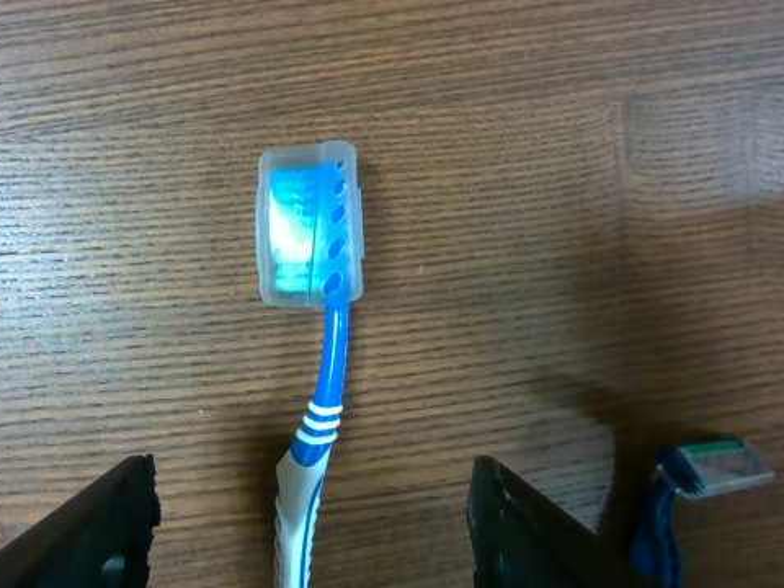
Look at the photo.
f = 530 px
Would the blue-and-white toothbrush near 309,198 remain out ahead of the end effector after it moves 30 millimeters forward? yep
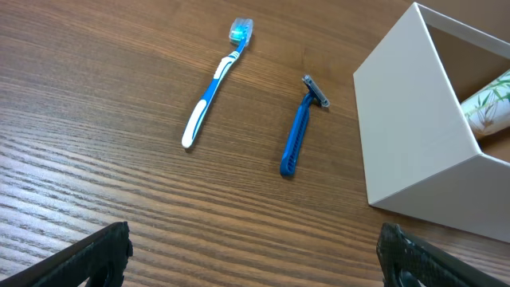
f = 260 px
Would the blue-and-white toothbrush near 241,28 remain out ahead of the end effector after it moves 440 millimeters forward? nope
